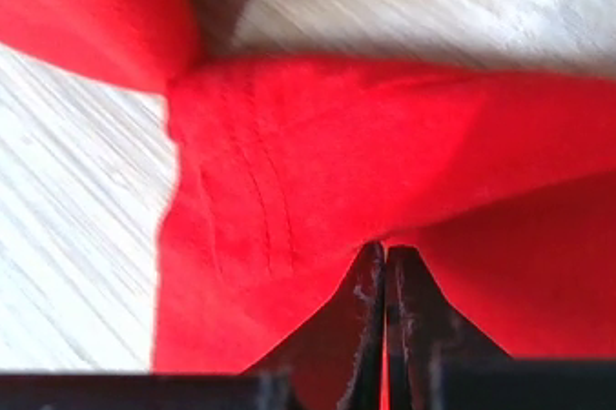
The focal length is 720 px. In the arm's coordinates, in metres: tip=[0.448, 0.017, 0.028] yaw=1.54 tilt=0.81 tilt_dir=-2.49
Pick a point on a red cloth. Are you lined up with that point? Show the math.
Red cloth: at (596, 217)
Spot straight below the gripper: (408, 252)
Gap right in the image ≈ 0.040 m
Gap up in the image ≈ 0.015 m
Image right, in the arm's axes = (cos(yaw), sin(yaw)) = (cos(1.54), sin(1.54)) = (0.031, 1.000)
Image up, in the arm's axes = (-sin(yaw), cos(yaw)) = (-1.000, 0.031)
Move = gap right × image right + gap up × image up = 0.040 × (0.031, 1.000) + 0.015 × (-1.000, 0.031) = (-0.014, 0.040) m
New position = tip + move = (0.448, 0.017) + (-0.014, 0.040) = (0.434, 0.057) m
Distance to move = √((-0.014)² + 0.040²) = 0.042 m
Lined up (within 0.02 m)? 0.042 ≥ 0.02, so no
